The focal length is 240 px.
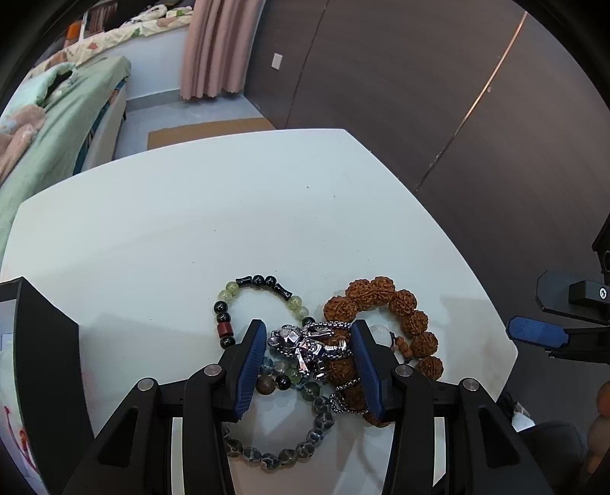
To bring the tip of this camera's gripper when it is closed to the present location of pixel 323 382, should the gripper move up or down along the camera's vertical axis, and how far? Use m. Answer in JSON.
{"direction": "down", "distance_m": 0.027}

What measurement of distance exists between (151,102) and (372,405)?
177.9cm

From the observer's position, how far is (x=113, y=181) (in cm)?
14.7

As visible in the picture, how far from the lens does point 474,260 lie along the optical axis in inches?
19.24

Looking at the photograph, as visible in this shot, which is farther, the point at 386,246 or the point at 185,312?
the point at 386,246

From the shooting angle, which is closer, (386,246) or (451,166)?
(386,246)

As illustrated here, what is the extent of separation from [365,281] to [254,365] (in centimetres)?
8.4

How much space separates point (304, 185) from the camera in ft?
0.655

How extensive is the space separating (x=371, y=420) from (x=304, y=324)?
6.9 centimetres

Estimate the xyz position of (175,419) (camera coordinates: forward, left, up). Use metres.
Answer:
(0.086, 0.066, -0.078)

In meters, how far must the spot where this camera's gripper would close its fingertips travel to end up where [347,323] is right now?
0.024

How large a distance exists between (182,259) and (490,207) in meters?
0.592

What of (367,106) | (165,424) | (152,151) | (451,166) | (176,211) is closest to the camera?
(165,424)

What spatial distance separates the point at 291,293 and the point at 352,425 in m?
0.086

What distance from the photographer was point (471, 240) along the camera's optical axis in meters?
0.483

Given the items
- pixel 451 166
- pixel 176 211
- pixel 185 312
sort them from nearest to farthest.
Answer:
pixel 185 312
pixel 176 211
pixel 451 166

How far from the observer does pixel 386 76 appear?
0.499 meters

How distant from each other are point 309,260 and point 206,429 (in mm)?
124

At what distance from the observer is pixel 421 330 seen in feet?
0.455

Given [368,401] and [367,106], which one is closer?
[368,401]

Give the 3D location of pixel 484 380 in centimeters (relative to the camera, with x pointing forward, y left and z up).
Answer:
(13.7, -14.9, -9.7)

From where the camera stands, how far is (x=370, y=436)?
0.341 feet

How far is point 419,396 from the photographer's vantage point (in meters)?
0.060

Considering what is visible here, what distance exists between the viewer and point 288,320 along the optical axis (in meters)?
0.133

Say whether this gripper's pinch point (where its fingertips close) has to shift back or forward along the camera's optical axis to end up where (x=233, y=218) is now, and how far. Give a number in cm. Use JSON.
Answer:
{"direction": "forward", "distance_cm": 3.0}

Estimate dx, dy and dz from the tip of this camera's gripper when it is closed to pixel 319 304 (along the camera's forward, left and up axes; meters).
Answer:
(0.013, -0.008, 0.010)

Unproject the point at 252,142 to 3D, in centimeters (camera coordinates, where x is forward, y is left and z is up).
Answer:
(22.0, 5.7, 13.0)
